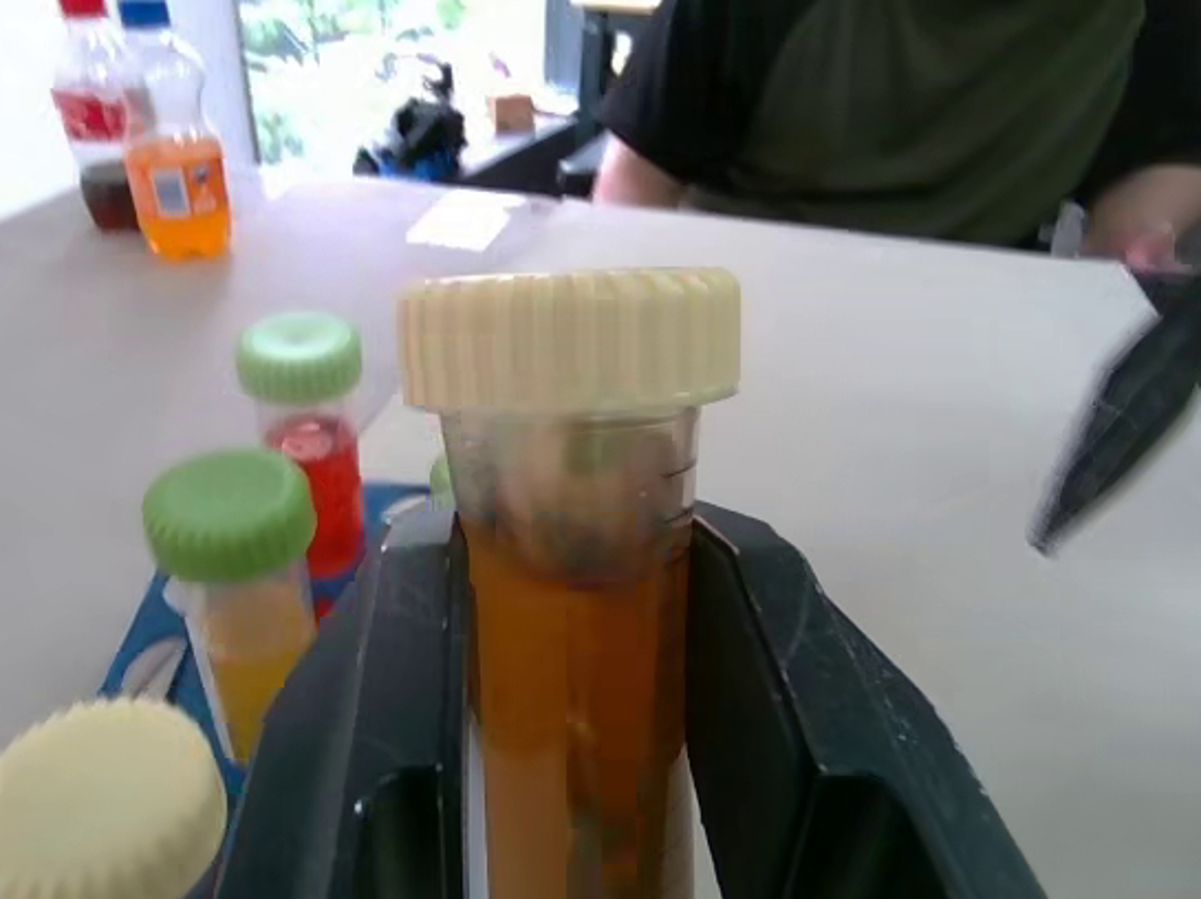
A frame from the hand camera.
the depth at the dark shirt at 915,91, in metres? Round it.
0.82 m

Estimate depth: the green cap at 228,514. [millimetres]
181 mm

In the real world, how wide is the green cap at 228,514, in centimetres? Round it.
3 cm

